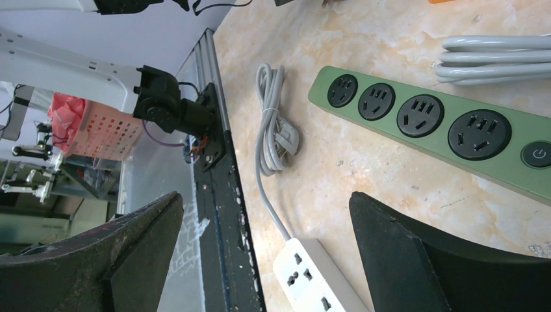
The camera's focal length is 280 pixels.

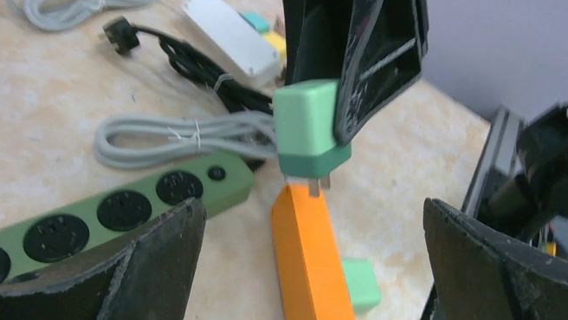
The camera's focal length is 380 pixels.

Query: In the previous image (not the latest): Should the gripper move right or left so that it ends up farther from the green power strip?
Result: left
